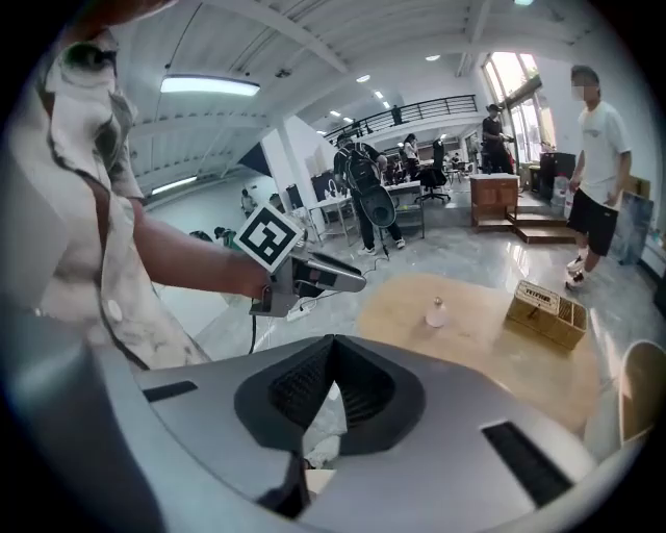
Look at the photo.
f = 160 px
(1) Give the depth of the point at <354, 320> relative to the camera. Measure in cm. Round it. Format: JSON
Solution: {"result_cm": 132}
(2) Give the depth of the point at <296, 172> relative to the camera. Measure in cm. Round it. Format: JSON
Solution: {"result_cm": 301}
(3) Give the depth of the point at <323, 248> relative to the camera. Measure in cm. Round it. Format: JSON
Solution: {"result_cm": 309}
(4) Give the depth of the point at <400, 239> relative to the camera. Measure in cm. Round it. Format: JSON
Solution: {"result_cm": 220}
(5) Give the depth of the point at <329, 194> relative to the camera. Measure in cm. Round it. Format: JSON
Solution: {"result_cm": 296}
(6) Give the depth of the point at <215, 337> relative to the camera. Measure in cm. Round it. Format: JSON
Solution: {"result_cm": 158}
